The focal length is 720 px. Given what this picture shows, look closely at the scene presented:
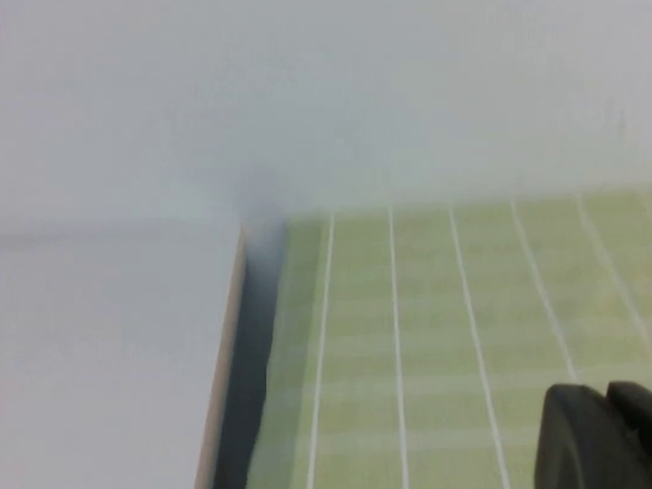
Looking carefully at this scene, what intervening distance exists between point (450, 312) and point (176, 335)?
19.5cm

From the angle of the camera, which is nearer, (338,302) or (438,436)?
(438,436)

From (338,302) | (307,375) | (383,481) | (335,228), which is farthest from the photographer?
(335,228)

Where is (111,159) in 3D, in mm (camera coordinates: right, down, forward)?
(-186, -74, 625)

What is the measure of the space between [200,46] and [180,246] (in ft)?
0.577

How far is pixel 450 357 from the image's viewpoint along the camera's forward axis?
45.2cm

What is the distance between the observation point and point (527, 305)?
1.606ft

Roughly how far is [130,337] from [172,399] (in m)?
0.088

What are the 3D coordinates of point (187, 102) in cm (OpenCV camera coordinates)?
(-11.4, -11.7, 59.6)

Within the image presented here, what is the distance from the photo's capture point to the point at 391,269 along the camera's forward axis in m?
0.555

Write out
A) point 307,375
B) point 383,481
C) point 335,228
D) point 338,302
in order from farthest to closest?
point 335,228
point 338,302
point 307,375
point 383,481

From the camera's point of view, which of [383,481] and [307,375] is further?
[307,375]

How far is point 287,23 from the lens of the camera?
0.557 metres

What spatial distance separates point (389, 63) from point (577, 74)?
0.146m

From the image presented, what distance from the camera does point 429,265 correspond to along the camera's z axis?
551 mm

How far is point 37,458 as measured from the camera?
1.402 feet

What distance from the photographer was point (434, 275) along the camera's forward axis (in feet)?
1.765

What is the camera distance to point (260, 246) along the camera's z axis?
66.4 cm

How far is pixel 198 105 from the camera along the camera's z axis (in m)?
0.596

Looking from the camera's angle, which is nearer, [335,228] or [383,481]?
[383,481]

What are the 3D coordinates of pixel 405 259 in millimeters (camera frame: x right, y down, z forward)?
(62, 12, 564)

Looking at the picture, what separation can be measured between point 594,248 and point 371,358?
0.201 metres

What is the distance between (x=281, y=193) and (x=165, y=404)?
24.0cm
